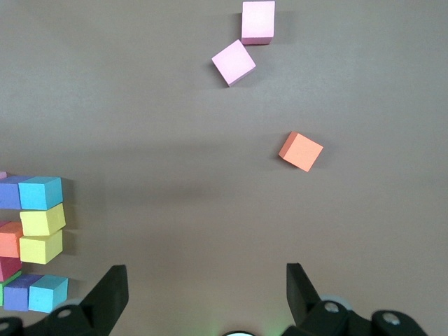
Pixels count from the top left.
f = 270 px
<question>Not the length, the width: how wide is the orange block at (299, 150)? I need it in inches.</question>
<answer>2.8 in</answer>
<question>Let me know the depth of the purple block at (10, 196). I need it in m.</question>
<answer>0.591 m</answer>
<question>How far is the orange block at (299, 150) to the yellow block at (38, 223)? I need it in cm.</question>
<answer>59.6 cm</answer>
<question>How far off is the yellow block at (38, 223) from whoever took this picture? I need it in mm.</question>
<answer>607 mm</answer>
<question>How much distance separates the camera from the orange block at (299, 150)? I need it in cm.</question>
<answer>54.0 cm</answer>
